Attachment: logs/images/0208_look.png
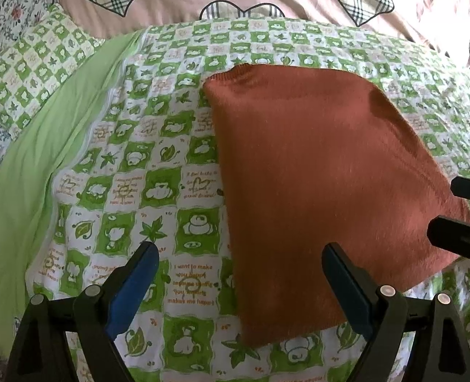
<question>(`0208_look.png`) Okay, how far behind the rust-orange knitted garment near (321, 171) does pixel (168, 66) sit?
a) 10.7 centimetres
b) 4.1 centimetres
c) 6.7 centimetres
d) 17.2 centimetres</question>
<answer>d</answer>
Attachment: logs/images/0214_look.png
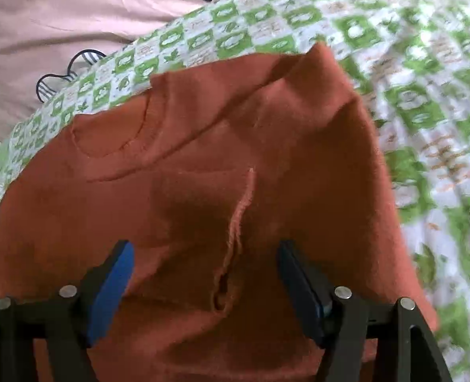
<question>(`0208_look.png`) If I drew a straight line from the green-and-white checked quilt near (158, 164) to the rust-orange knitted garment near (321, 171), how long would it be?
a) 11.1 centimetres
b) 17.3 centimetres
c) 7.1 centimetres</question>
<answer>b</answer>
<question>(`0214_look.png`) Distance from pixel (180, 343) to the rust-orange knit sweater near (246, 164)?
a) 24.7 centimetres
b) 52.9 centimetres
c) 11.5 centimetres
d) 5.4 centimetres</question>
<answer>c</answer>
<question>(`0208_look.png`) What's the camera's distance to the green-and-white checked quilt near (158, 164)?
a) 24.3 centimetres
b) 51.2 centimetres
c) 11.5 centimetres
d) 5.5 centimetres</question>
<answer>a</answer>
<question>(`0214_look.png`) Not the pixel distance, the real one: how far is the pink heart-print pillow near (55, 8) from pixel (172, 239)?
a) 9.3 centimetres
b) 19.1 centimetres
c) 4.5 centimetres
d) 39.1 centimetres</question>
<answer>d</answer>
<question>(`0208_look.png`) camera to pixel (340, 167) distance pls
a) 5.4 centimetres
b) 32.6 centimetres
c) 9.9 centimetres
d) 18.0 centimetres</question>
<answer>d</answer>
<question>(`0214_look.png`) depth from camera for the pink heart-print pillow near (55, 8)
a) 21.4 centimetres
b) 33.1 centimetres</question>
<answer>a</answer>
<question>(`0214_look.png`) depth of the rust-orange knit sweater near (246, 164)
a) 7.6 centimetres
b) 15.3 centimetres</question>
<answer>b</answer>
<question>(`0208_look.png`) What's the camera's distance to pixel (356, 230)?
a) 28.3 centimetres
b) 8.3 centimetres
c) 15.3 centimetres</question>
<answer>c</answer>
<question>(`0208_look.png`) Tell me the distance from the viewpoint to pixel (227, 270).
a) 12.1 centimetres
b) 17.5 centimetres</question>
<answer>b</answer>
